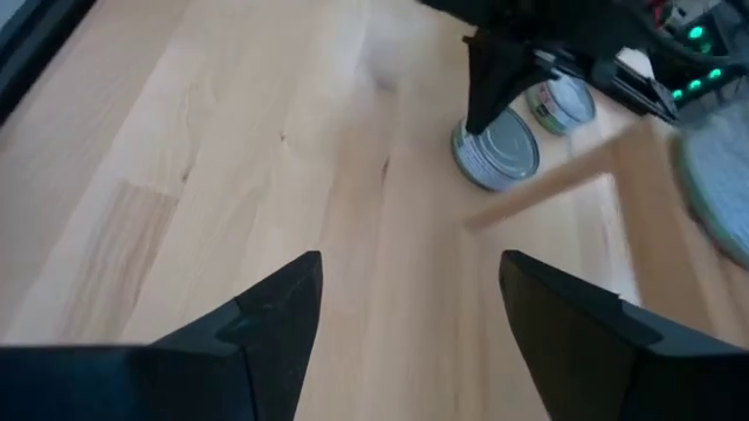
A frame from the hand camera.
- what move, relative to the hand itself, reaches the green-labelled tin near (559, 99)
I need it in m.
= 0.210 right, then 0.021 up, then 0.363 forward
